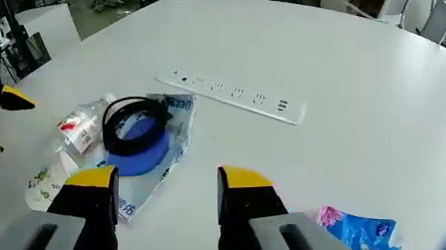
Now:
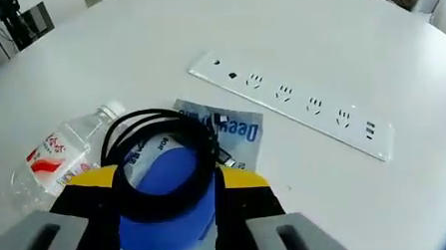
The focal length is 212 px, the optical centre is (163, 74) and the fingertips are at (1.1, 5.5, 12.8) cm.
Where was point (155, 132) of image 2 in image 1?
[133, 111]
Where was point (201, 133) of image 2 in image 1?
[160, 109]
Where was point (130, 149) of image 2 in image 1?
[118, 121]
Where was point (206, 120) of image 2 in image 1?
[161, 101]
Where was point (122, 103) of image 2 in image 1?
[113, 94]
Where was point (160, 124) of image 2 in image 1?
[135, 105]
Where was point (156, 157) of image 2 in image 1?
[133, 124]
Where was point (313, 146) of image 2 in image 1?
[234, 115]
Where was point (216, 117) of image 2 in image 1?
[168, 99]
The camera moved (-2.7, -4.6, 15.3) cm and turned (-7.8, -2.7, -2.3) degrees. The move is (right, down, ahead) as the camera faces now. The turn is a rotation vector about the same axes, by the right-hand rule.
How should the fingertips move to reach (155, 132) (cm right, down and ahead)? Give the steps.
Same point in image 1: (133, 111)
Lens distortion: small
Corrected for the turn = (133, 111) rotated by (7.8, 2.7, 2.3) degrees = (143, 81)
Disparity in y = 81 - 132 = -51 px
Pixels from centre = 81 - 74 = 7 px
Depth = (focal length * move down - pixels from centre * move ahead) / disparity = (212 * (-4.6) - 7 * 15.3) / (-51) = (-975.2 - 107.1) / (-51) = -1082.3 / (-51) = 21.2 cm
Right of the camera ~ -0.8 cm
Down from the camera ~ 6.1 cm
From the fingertips = (right, down, depth) - fingertips = (-0.8, 6.1, 21.2) - (1.1, 5.5, 12.8) = (-1.9, 0.6, 8.4) cm
If I closed now, would that point be between the fingertips? no
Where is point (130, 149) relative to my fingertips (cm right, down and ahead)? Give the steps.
Same point in image 1: (118, 121)
Lens distortion: small
Corrected for the turn = (118, 121) rotated by (7.8, 2.7, 2.3) degrees = (128, 90)
Disparity in y = 90 - 149 = -59 px
Pixels from centre = 90 - 74 = 16 px
Depth = (focal length * move down - pixels from centre * move ahead) / disparity = (212 * (-4.6) - 16 * 15.3) / (-59) = (-975.2 - 244.8) / (-59) = -1220 / (-59) = 20.7 cm
Right of the camera ~ -3.4 cm
Down from the camera ~ 7.9 cm
From the fingertips = (right, down, depth) - fingertips = (-3.4, 7.9, 20.7) - (1.1, 5.5, 12.8) = (-4.5, 2.4, 7.9) cm
If I closed now, would that point be between the fingertips? no
